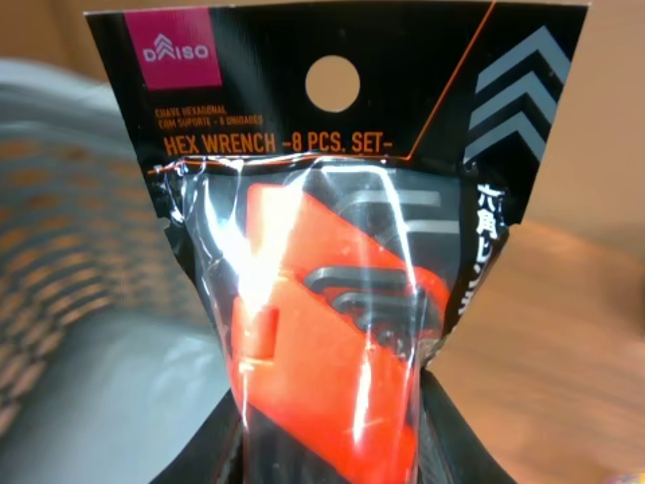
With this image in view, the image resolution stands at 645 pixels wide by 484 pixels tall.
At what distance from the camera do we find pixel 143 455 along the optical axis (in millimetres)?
373

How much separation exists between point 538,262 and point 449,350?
195 mm

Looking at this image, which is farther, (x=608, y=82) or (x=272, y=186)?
(x=608, y=82)

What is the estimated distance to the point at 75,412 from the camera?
385mm

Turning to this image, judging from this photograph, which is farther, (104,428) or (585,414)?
(585,414)

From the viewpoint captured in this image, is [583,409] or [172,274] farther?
[583,409]

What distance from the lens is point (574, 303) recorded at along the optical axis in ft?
1.807

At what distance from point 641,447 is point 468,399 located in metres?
0.198

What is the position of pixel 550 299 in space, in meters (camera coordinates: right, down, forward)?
(0.293, 0.073, 0.549)

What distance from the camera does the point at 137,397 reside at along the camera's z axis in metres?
0.399

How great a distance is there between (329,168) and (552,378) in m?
0.507

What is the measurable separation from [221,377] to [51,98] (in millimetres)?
277

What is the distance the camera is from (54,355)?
1.328ft

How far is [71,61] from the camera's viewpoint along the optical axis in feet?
1.701

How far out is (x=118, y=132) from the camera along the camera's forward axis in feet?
0.825

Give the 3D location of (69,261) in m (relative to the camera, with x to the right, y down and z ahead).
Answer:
(-0.206, 0.016, 0.359)

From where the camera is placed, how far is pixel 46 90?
24.4 centimetres

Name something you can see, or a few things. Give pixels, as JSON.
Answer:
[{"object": "hex wrench packet", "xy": [324, 269]}]
